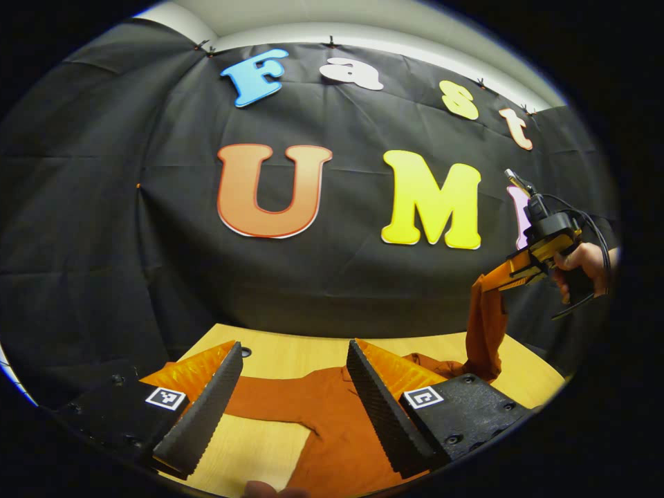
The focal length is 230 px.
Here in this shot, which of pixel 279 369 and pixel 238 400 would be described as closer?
pixel 238 400

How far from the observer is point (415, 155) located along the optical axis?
569 mm

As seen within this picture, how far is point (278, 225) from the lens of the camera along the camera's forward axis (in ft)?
1.832

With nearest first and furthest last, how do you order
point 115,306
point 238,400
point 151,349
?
point 238,400 → point 115,306 → point 151,349

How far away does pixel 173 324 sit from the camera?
0.568 metres

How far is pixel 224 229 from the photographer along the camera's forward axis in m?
0.547

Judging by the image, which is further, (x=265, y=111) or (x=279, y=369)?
(x=265, y=111)

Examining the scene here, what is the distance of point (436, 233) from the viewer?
590 mm

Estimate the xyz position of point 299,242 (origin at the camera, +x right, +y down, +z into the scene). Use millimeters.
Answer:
(-83, -19, 567)

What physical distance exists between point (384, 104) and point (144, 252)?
938 millimetres

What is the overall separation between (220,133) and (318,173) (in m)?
0.351

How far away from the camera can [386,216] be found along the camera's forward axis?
0.578 metres

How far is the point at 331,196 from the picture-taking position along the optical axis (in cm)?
56.5

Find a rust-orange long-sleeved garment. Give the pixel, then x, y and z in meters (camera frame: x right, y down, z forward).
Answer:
[335,415], at (0.022, 0.341, 0.295)

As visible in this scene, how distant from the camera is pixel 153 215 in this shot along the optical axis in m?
0.507

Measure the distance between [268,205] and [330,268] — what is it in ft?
0.825

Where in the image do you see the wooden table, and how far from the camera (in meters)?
[272, 356], 0.501 meters

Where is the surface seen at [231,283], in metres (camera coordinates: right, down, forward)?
(-0.282, 0.111, 0.572)

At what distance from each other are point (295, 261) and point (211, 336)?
1.186ft
